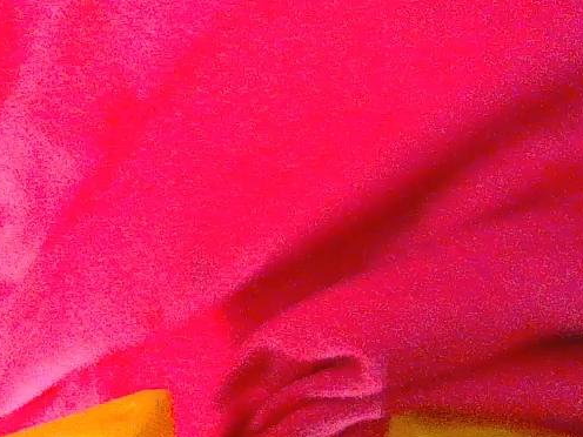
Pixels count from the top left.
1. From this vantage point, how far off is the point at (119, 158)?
Roughly 0.105 m.
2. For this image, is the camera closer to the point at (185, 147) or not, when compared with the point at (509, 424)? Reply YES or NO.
NO.
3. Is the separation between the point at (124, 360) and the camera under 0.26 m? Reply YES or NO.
YES.
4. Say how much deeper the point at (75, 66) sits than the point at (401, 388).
Roughly 0.023 m.
